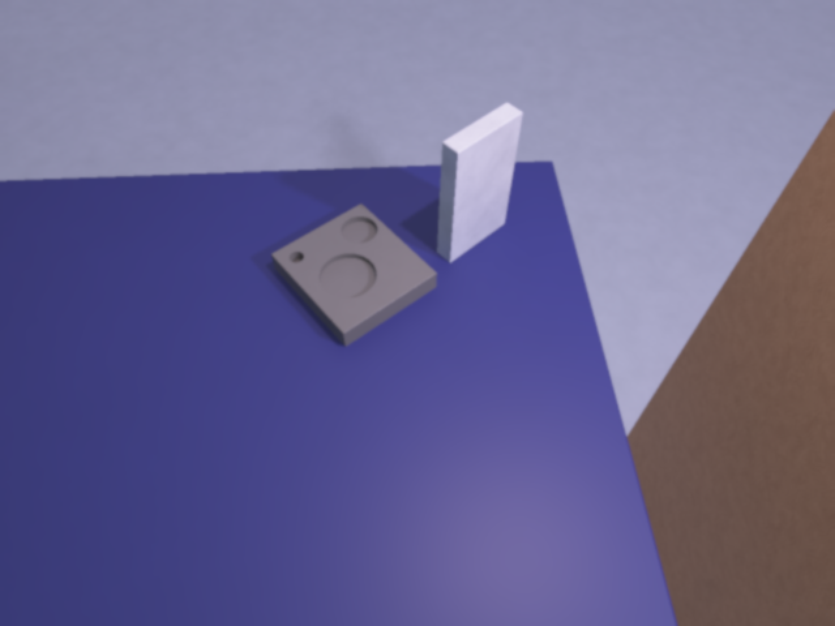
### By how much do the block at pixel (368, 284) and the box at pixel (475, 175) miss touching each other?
1 inch

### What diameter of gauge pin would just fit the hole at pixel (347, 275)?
2 inches

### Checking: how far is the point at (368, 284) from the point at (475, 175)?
5 inches

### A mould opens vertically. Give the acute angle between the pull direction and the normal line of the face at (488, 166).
90°

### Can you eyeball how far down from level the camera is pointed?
54°

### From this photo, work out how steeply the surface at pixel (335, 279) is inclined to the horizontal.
0°

